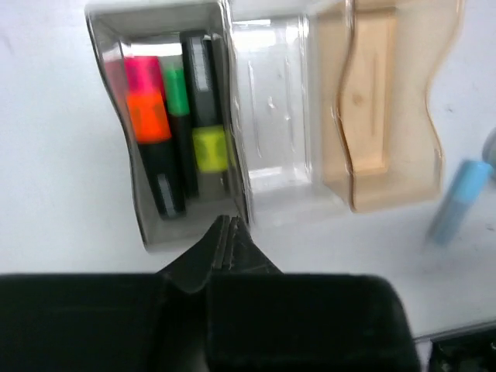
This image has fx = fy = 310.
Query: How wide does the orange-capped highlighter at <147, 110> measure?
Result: 2.5 cm
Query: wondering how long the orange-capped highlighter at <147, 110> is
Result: 10.2 cm
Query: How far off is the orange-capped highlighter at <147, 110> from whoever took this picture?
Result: 22.0 cm
